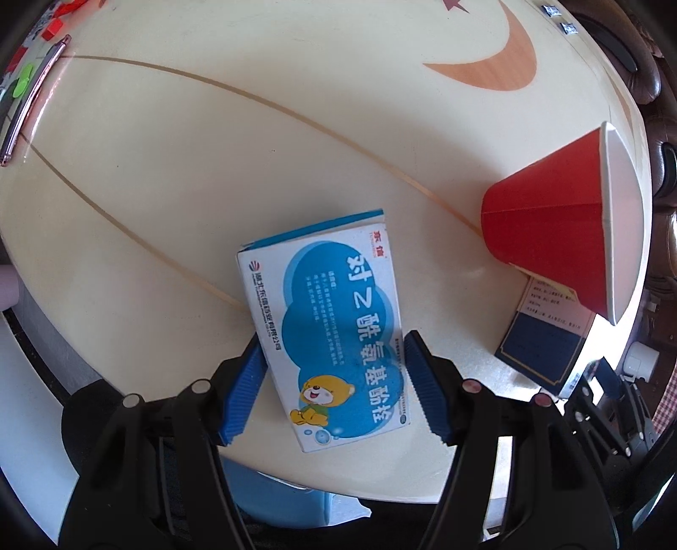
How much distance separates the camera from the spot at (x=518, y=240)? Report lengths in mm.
113 millimetres
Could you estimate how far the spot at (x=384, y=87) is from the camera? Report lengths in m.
0.129 metres
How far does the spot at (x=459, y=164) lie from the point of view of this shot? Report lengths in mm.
139 millimetres
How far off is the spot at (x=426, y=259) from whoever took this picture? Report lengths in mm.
142 millimetres
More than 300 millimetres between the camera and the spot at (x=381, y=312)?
no
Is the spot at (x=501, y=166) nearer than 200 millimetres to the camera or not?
yes
